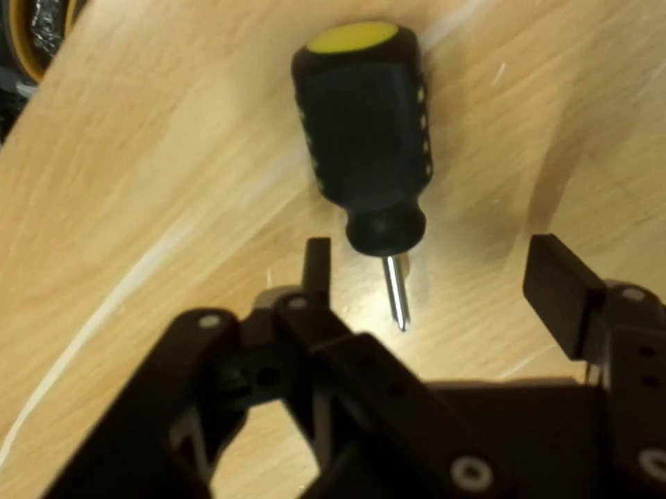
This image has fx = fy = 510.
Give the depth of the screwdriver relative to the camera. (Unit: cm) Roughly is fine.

It's about 16 cm away.

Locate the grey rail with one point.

The camera can't see the grey rail from here.

